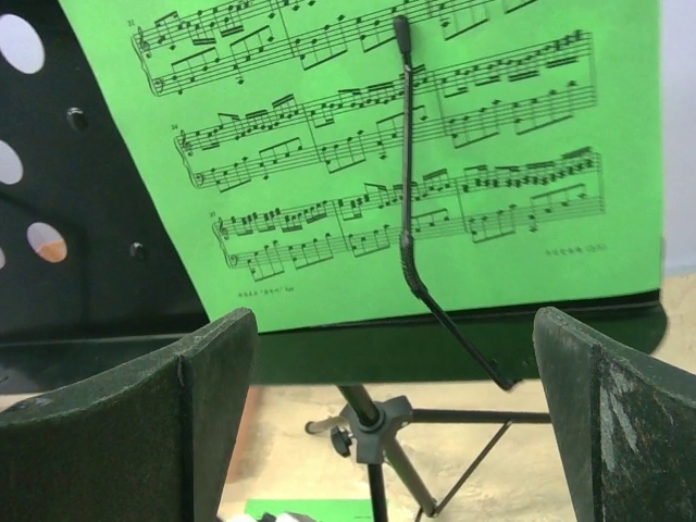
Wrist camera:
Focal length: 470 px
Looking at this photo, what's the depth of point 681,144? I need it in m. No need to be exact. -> 0.59 m
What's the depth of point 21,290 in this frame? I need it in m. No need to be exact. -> 0.28 m
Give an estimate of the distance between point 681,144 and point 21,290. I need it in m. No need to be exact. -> 0.72 m
